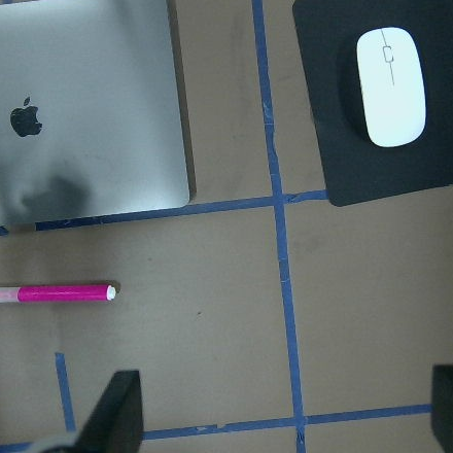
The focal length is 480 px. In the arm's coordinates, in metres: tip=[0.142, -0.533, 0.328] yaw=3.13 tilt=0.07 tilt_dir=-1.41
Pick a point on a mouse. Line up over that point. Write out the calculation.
Mouse: at (391, 77)
Going straight down, the gripper lands at: (264, 247)
Gap right in the image ≈ 0.122 m
Gap up in the image ≈ 0.163 m
Image right, in the arm's axes = (cos(yaw), sin(yaw)) = (cos(3.13), sin(3.13)) = (-1.000, 0.012)
Image up, in the arm's axes = (-sin(yaw), cos(yaw)) = (-0.012, -1.000)
Move = gap right × image right + gap up × image up = 0.122 × (-1.000, 0.012) + 0.163 × (-0.012, -1.000) = (-0.124, -0.162) m
Target = tip + move = (0.142, -0.533) + (-0.124, -0.162) = (0.018, -0.695) m
Distance to move = √((-0.124)² + (-0.162)²) = 0.204 m
Lined up already (within 0.02 m)? 0.204 ≥ 0.02, so no
